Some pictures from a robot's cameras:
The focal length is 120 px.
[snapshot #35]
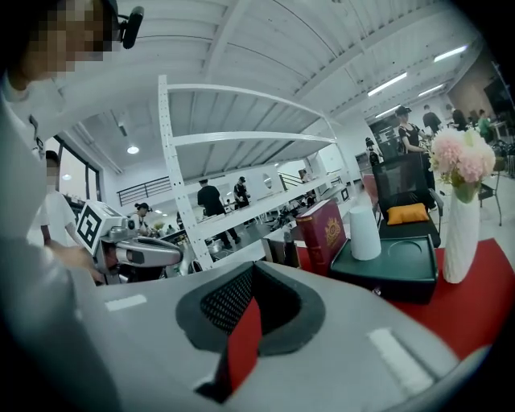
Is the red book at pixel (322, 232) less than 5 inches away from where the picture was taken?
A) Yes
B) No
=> B)
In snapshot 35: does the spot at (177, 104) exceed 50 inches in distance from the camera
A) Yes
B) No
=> B)
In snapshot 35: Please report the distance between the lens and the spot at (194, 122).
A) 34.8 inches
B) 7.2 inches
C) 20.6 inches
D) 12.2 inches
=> A)
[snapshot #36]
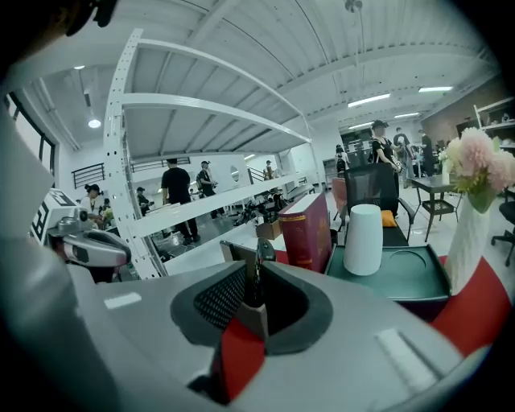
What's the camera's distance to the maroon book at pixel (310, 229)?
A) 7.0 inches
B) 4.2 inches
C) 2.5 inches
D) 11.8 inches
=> A)
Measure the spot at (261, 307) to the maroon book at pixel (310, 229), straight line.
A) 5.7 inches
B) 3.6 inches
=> A)
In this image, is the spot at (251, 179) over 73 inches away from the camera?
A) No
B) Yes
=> B)
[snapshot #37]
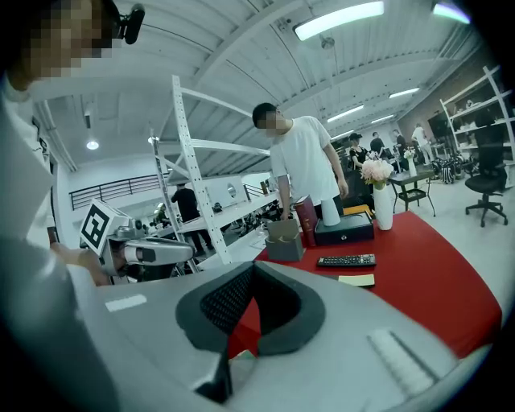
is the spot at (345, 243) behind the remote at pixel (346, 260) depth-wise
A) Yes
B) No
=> A)
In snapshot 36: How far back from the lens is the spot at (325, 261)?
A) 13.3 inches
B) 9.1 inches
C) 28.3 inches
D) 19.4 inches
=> B)
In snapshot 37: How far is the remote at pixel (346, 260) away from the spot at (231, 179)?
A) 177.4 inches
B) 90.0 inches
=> A)
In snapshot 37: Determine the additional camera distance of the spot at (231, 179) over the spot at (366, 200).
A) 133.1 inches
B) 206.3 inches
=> A)
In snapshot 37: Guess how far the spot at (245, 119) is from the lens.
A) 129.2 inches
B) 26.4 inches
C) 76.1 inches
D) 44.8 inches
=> D)
